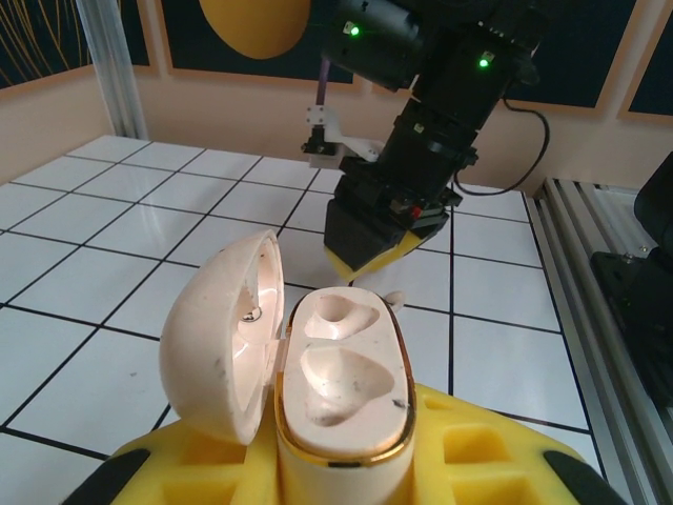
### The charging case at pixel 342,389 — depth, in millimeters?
about 72 millimeters

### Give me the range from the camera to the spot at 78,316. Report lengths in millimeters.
about 369 millimeters

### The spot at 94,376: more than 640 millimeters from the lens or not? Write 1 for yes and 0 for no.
0

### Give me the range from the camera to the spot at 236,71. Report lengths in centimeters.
about 67.2 centimeters

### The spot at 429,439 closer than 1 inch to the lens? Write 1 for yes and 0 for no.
0

